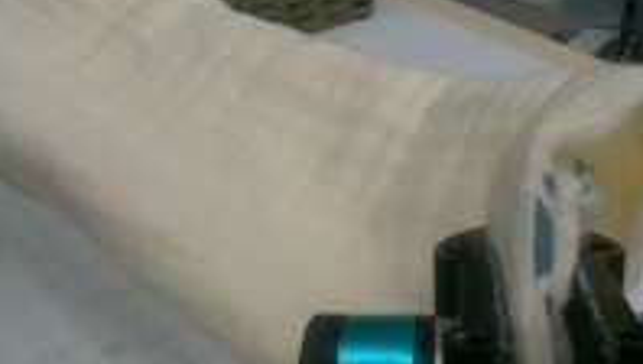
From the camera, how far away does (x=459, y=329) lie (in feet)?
0.257

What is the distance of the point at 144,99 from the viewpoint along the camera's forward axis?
21.1cm

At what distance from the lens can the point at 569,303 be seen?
86 mm

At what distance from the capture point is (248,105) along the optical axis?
7.80 inches

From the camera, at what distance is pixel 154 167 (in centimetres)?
19.7

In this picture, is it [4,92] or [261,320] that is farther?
[4,92]

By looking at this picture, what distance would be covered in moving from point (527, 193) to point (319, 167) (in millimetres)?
94

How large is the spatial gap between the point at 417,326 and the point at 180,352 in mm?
213

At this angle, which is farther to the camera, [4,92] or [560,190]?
[4,92]

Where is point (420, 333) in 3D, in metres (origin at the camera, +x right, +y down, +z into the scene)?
(0.012, 0.018, 0.082)

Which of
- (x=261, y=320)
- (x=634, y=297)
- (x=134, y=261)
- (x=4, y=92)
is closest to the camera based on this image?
(x=261, y=320)

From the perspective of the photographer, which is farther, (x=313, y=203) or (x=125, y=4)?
(x=125, y=4)

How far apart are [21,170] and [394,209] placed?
0.344 feet

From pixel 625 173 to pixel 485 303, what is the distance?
57 mm

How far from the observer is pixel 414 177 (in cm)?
16.8

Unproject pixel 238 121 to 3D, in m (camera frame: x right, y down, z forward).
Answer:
(-0.021, -0.015, 0.196)

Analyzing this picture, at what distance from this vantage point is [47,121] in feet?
0.679

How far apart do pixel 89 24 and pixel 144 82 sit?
1.03 inches

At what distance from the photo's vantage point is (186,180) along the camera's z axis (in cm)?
19.2

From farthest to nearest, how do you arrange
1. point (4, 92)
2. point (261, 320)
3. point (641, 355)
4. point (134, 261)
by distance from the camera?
point (4, 92)
point (134, 261)
point (261, 320)
point (641, 355)

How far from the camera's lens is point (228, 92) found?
20.2cm

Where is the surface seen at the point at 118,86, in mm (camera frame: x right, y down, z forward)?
(-55, -26, 215)

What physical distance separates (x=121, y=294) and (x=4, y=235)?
0.245 feet
